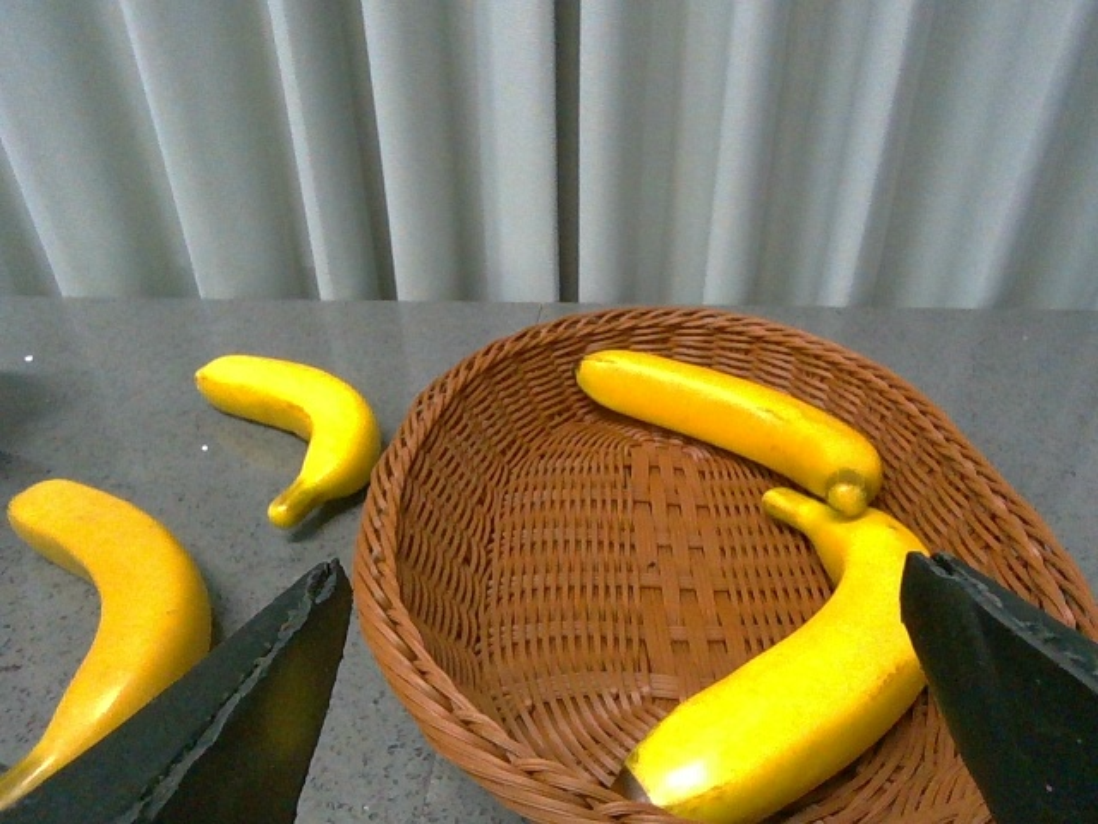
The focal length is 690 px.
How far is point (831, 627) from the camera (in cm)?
23.0
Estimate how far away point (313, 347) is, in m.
0.55
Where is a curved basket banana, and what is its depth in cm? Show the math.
Position in the image: (748, 419)
Edges: (721, 445), (749, 381)
Span in the image = sqrt((749 - 721)^2 + (445 - 381)^2) = 70 px
Actual span ≈ 3.9 cm
Distance = focal length * actual span / span in the image = 690 * 3.9 / 70 = 38.4 cm
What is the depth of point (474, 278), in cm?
65.4
